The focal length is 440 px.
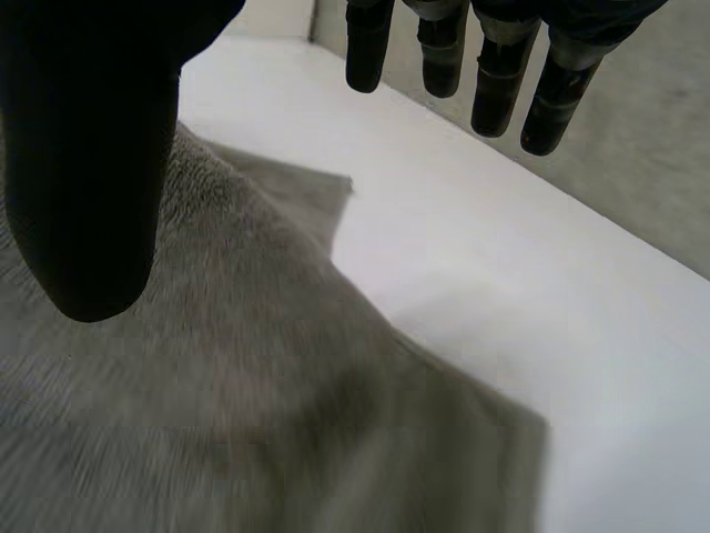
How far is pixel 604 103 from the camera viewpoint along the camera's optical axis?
524 millimetres

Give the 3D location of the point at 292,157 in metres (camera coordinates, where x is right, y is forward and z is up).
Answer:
(-0.065, 0.482, 0.116)

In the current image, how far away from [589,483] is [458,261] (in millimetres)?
193

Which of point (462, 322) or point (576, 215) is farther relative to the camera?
point (576, 215)

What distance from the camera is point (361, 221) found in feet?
1.320

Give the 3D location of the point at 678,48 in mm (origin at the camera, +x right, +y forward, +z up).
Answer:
(346, 458, 227)

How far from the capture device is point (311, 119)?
22.71 inches

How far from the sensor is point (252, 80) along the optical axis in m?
0.650

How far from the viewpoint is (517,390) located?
11.04 inches

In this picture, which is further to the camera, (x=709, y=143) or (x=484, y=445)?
(x=709, y=143)

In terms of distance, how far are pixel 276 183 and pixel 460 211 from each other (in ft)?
0.633

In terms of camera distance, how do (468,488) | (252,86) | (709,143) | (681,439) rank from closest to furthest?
(468,488)
(681,439)
(709,143)
(252,86)

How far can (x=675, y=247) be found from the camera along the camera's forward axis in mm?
500

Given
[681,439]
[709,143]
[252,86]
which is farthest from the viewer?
[252,86]

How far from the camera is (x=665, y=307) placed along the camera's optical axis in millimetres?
412

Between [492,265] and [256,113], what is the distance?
35.6 cm

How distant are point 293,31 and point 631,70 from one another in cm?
62.6

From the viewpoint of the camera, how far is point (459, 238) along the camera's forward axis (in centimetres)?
41.7

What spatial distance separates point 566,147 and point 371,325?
43.0 centimetres

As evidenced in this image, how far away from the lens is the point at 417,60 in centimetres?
72.0

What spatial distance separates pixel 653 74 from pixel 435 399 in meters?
0.461

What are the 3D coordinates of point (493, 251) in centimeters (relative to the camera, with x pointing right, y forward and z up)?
(13.3, 41.0, 1.1)

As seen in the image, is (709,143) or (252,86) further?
(252,86)
